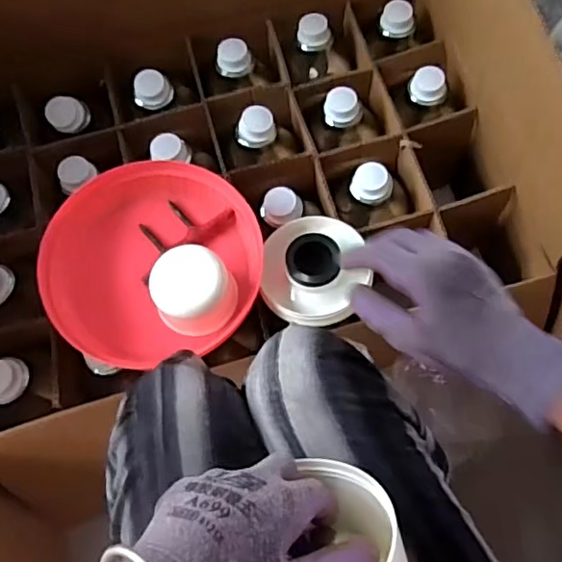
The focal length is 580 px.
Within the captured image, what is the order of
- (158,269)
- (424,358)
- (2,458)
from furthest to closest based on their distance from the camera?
(2,458) > (158,269) > (424,358)

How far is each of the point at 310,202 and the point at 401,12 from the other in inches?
11.40

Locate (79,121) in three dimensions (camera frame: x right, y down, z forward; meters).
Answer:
(-0.258, -0.205, 0.761)

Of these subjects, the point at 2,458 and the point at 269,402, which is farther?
the point at 2,458

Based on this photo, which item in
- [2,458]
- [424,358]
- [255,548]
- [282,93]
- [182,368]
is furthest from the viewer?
[282,93]

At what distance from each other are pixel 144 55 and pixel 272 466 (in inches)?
25.97

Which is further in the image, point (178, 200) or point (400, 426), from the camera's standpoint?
point (178, 200)

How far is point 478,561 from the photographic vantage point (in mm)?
386

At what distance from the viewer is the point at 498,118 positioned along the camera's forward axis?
663 mm

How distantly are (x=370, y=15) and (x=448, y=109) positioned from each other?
0.175 metres

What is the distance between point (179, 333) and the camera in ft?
2.087

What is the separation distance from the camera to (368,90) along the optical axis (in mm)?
794

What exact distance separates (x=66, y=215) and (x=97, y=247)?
0.047 metres

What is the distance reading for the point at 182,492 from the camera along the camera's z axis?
315 millimetres

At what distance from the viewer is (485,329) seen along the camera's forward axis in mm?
353

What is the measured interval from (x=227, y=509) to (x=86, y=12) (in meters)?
0.700

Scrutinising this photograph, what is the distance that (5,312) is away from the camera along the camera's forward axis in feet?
2.346

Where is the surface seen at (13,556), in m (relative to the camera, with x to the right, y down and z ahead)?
(-0.289, 0.300, 0.657)

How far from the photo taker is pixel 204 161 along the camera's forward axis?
772 millimetres

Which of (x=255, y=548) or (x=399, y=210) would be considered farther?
(x=399, y=210)

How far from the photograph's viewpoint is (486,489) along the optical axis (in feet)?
2.683

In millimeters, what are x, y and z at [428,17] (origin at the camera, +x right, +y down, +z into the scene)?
(209, -373, 801)

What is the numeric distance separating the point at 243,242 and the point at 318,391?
30.9 centimetres
